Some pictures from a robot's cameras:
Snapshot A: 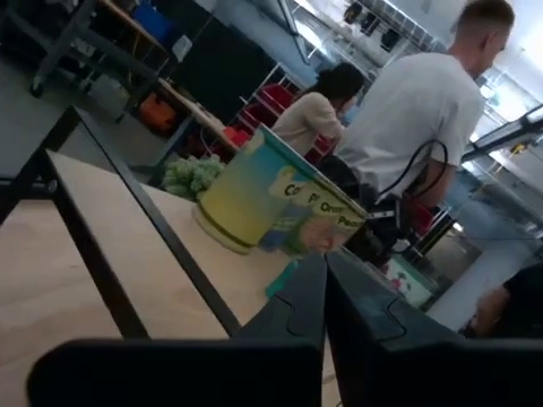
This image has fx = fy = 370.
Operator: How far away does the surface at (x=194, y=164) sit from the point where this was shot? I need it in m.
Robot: Depth: 0.68 metres.
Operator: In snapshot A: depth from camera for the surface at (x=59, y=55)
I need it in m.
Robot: That's 3.70 metres.
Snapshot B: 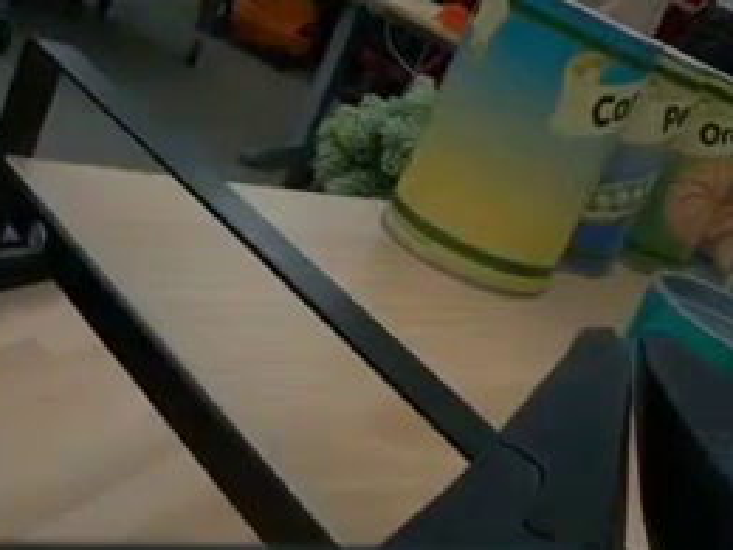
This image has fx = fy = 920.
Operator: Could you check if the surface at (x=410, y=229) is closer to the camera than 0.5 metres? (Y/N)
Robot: Y
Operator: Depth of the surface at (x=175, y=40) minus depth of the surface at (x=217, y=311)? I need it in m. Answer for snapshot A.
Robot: Looks like 3.89 metres.
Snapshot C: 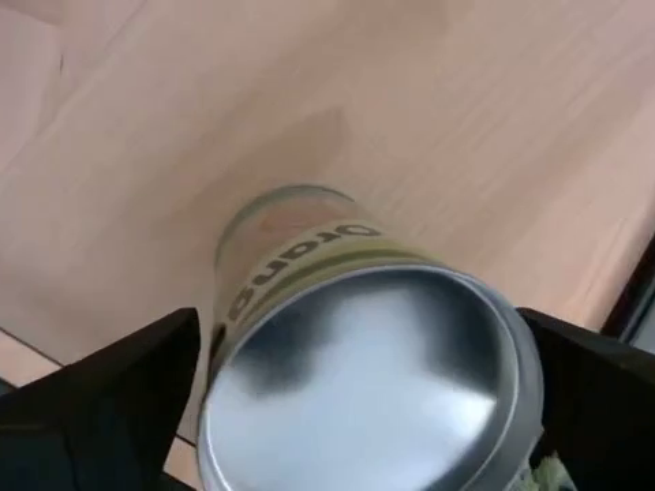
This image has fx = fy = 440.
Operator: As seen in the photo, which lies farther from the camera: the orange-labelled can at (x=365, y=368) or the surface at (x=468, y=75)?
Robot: That would be the surface at (x=468, y=75).
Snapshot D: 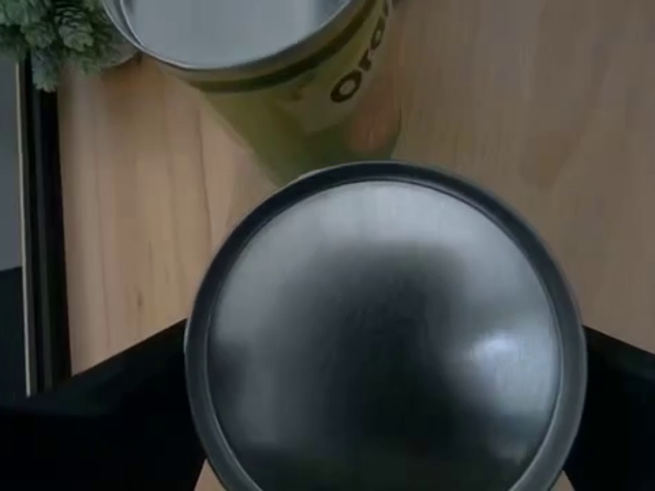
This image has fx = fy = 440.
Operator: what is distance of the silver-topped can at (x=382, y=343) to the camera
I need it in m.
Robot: The silver-topped can at (x=382, y=343) sits about 0.08 metres away.
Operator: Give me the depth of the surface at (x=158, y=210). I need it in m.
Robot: Maybe 0.36 metres.
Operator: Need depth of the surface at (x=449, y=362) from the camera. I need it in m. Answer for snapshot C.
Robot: Estimated at 0.10 metres.
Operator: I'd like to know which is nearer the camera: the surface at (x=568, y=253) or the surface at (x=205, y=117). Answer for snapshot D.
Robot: The surface at (x=568, y=253) is closer.
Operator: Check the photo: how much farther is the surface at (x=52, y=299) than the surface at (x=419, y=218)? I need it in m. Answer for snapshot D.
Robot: The surface at (x=52, y=299) is farther by 0.28 metres.
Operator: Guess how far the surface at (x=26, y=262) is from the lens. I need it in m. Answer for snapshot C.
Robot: About 0.15 metres from the camera.
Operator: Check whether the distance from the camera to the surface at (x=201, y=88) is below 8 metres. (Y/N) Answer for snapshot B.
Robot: Y
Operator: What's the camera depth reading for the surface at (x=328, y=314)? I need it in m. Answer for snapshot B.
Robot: Approximately 0.17 metres.
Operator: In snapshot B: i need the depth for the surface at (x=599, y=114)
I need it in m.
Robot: 0.29 metres from the camera.
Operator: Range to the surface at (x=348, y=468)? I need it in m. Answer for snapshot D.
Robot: Depth: 0.08 metres.
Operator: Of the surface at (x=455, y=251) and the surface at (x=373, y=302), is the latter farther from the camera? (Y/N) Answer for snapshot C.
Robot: N
